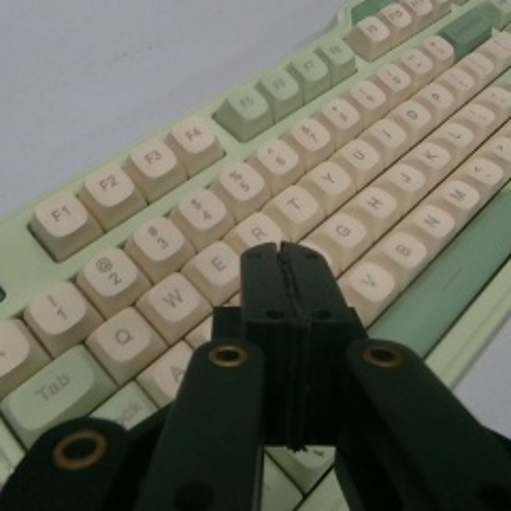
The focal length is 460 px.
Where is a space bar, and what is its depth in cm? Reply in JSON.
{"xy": [429, 305], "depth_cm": 15.1}
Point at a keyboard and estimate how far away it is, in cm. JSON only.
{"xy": [420, 152], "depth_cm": 18.8}
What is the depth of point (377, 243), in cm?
16.5
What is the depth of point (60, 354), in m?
0.135
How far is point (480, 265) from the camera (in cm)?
16.1
